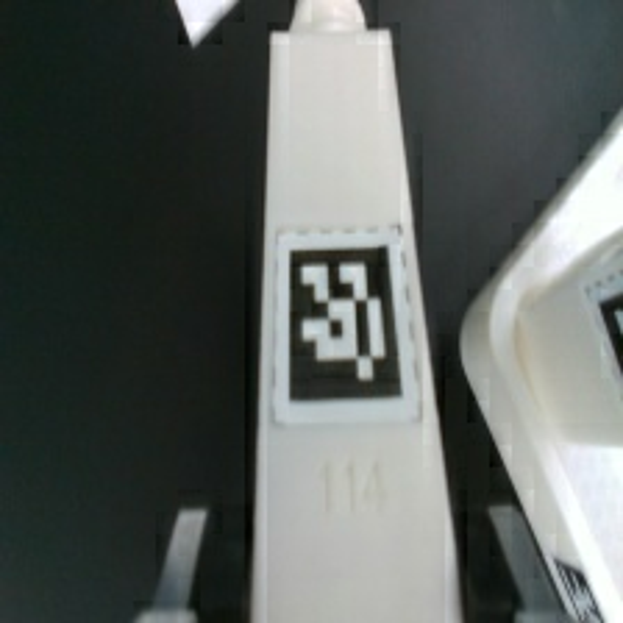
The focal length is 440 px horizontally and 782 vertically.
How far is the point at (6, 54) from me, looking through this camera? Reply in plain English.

The point at (6, 54) is at a depth of 20.5 cm.

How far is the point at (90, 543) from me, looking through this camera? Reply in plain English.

The point at (90, 543) is at a depth of 18.4 cm.

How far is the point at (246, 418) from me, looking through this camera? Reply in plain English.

The point at (246, 418) is at a depth of 19.0 cm.

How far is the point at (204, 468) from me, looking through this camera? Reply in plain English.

The point at (204, 468) is at a depth of 18.8 cm.

